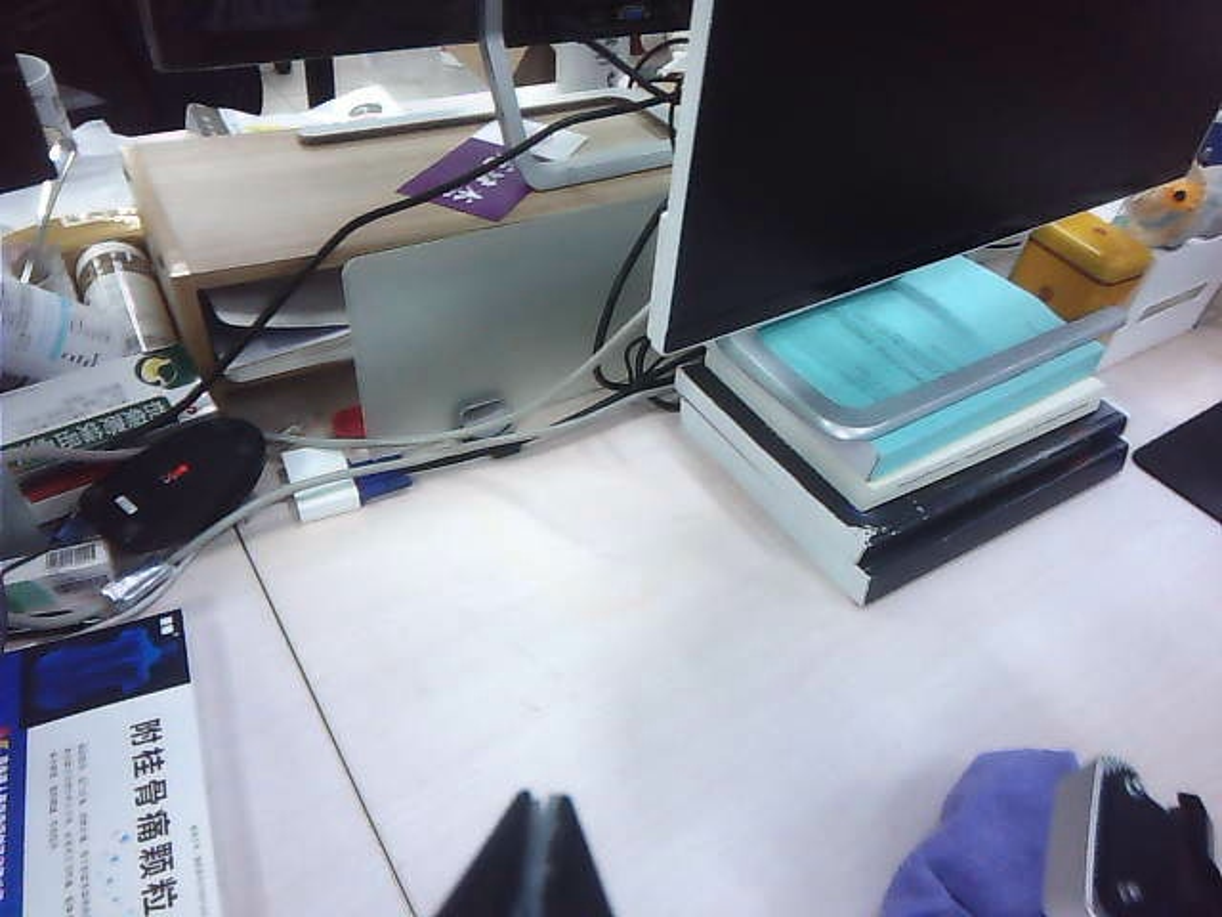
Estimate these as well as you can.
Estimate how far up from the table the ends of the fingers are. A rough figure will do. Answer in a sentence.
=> The drop is 347 millimeters.
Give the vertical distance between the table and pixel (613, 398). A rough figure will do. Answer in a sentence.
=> Its height is 17 millimeters.
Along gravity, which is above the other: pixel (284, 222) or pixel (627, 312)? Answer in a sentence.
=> Pixel (284, 222) is higher.
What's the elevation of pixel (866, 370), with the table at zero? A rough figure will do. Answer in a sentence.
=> It's 99 millimeters up.
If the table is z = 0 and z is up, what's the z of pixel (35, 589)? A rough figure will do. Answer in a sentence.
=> It's 21 millimeters up.
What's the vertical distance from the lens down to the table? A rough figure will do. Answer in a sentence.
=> It's 440 millimeters up.
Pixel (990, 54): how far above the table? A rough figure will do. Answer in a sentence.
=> It's 306 millimeters up.
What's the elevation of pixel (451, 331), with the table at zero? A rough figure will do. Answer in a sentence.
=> Its height is 95 millimeters.
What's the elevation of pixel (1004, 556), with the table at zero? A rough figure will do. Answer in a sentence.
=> Its height is 0 millimeters.
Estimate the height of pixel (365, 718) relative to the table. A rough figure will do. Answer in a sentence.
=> It's 0 millimeters up.
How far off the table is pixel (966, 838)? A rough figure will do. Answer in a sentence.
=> It's 59 millimeters up.
